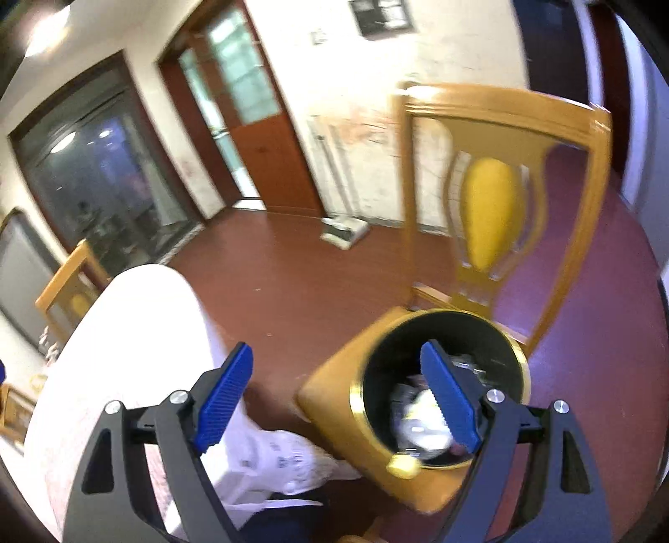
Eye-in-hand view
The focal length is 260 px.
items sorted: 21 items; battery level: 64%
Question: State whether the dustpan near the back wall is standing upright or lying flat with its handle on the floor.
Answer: standing upright

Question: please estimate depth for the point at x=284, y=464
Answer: The depth is 0.3 meters.

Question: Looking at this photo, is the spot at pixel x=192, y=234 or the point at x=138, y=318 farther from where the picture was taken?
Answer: That would be the spot at pixel x=192, y=234.

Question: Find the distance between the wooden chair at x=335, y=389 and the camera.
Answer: It's about 0.6 meters away.

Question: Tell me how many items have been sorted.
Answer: 21 items

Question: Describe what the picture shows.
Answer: A gripper with blue-padded fingers is in a room with a reddish floor, facing a wooden chair that holds a black bin, with a white-covered table on the left.

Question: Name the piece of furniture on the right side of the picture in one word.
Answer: chair

